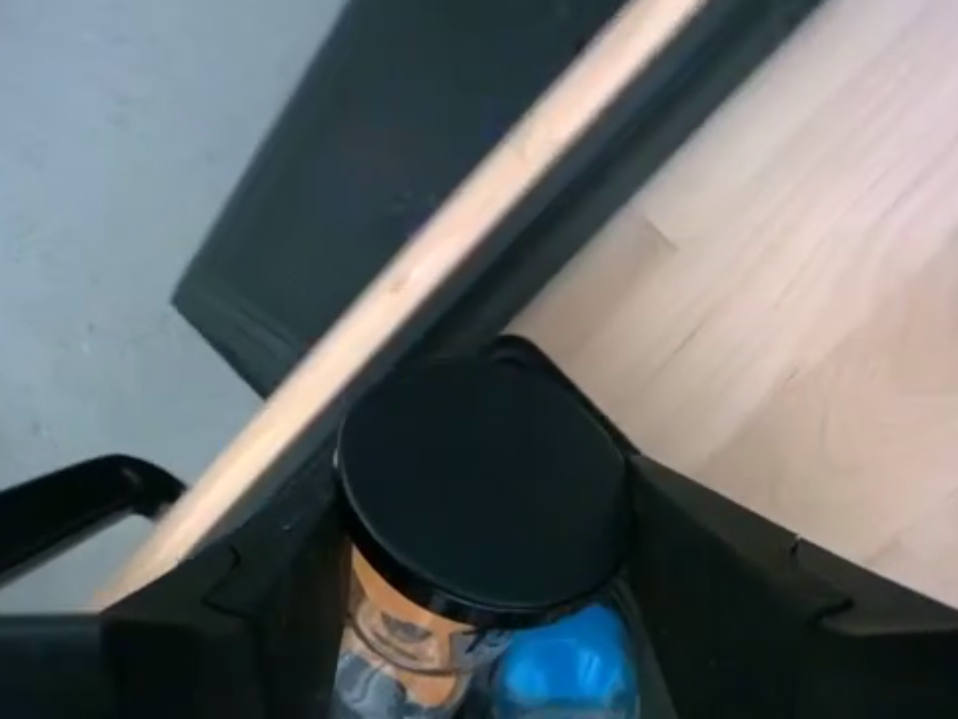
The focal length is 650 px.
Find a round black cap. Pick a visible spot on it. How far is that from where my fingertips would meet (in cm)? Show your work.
Where the fingertips would meet: at (481, 480), depth: about 11.0 cm
Round black cap: at (481, 466), depth: about 9.6 cm
Forward = object depth - fingertip depth = 9.6 - 11.0 = -1.4 cm
Right of the fingertips: about -0.1 cm
Down from the fingertips: about -0.4 cm
Straight-line distance = sqrt(forward^2 + right^2 + down^2) = sqrt((-1.4)^2 + (-0.1)^2 + (-0.4)^2) = 1.5 cm
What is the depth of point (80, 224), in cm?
112.6
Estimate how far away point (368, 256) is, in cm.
53.0
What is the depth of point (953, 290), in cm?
15.9
